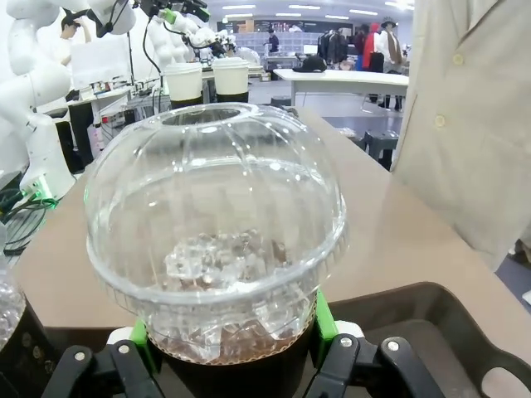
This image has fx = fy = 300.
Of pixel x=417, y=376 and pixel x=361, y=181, pixel x=361, y=181 is lower.
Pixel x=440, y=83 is 17cm above the table.
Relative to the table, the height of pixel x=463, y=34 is 26cm.
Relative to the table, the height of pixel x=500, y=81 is 20cm.
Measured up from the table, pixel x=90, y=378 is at 13cm.
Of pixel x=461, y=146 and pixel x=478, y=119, pixel x=461, y=146 is lower.
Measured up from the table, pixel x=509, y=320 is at 0cm.
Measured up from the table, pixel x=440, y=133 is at 10cm.
